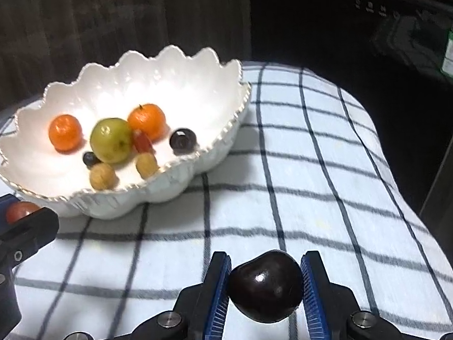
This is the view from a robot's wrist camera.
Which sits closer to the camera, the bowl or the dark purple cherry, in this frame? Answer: The dark purple cherry.
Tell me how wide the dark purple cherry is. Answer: About 0.028 metres.
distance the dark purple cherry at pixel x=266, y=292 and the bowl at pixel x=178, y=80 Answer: About 0.350 metres.
